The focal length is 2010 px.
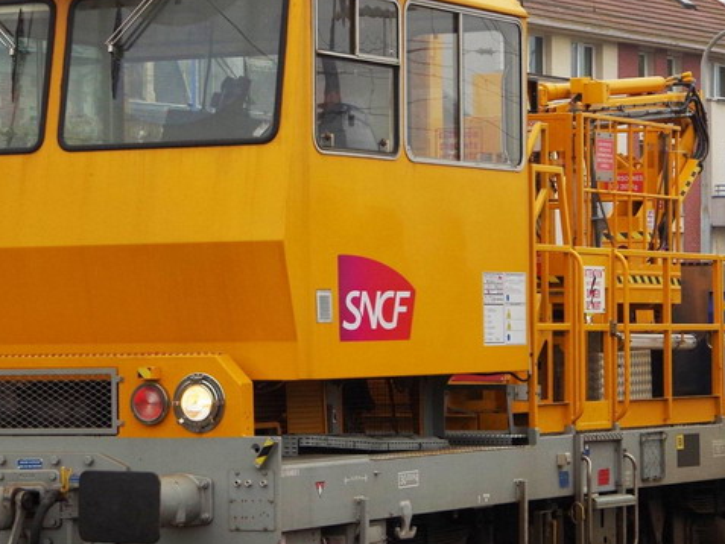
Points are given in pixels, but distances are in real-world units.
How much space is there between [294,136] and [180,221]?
67 centimetres

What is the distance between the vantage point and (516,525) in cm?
1118

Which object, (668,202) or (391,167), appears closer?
(391,167)

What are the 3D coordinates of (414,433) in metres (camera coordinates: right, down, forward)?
(0.27, 0.85, 10.63)

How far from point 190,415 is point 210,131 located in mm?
1325

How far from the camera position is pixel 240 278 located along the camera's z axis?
9279mm

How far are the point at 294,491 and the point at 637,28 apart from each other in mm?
42238

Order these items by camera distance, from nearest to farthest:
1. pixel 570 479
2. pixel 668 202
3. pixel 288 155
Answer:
pixel 288 155 < pixel 570 479 < pixel 668 202

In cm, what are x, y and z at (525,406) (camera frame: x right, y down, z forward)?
(90, 74, 1113)

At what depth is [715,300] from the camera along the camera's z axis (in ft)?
44.3

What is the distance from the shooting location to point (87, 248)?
373 inches

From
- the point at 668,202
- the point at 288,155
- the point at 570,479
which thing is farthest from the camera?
the point at 668,202

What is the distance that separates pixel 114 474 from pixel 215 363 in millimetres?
745

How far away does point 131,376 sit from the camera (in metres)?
9.51

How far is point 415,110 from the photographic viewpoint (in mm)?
10021

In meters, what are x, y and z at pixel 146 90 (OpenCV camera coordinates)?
(-1.02, -0.86, 9.54)

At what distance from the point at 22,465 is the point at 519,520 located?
2.92m

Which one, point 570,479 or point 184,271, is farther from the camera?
point 570,479

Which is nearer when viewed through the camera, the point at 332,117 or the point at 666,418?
the point at 332,117

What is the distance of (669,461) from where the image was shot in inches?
495

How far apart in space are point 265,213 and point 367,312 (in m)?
0.86

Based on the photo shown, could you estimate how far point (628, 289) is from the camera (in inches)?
489

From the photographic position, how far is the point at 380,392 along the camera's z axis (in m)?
10.6
